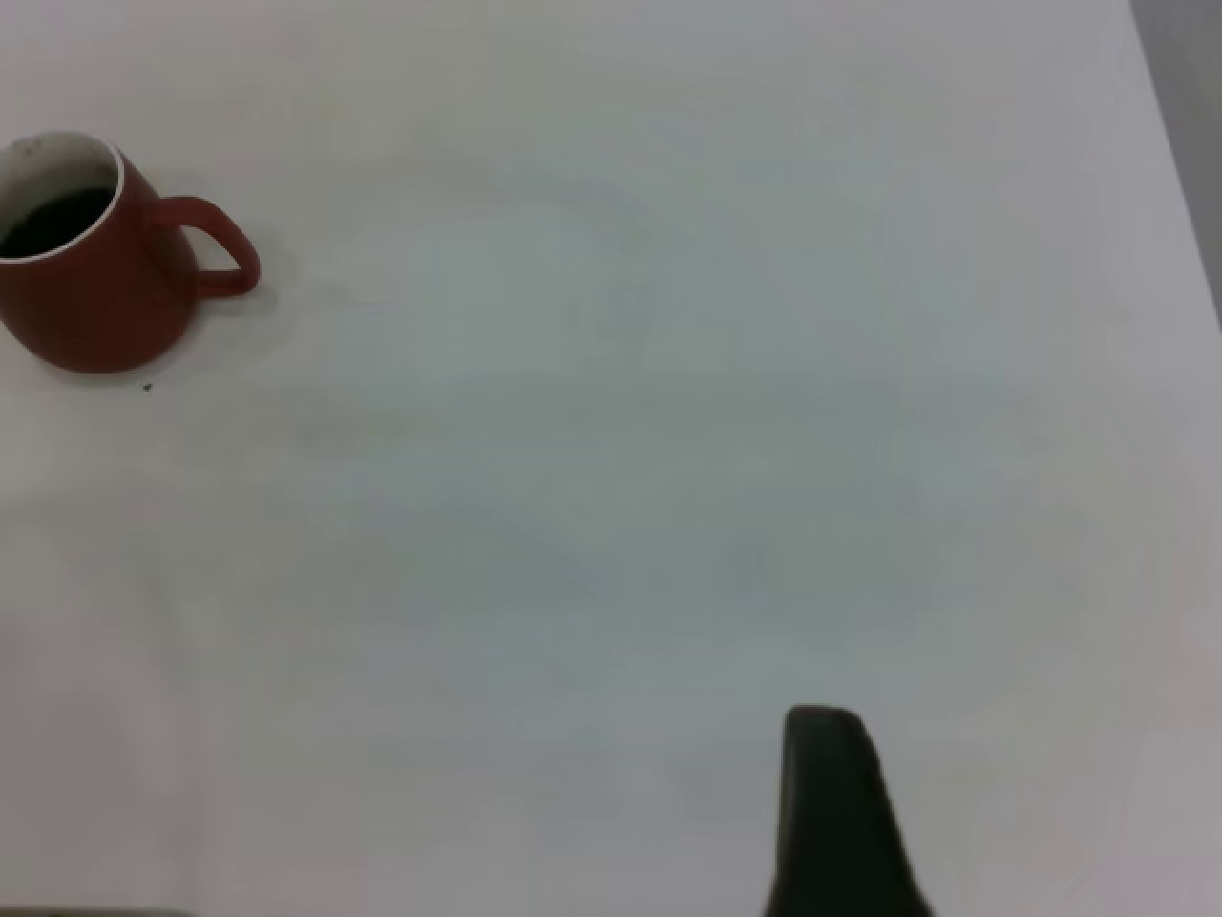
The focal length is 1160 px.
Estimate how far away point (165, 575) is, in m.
0.518
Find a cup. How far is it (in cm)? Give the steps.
Position in the image: (104, 281)
Edges: (129, 163), (129, 367)
Apparent size = 367 - 163 = 204 px
Actual size ≈ 10.1 cm
Depth = focal length * actual size / apparent size = 1160 * 10.1 / 204 = 57.4 cm
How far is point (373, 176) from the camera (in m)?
0.630
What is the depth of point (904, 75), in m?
0.654
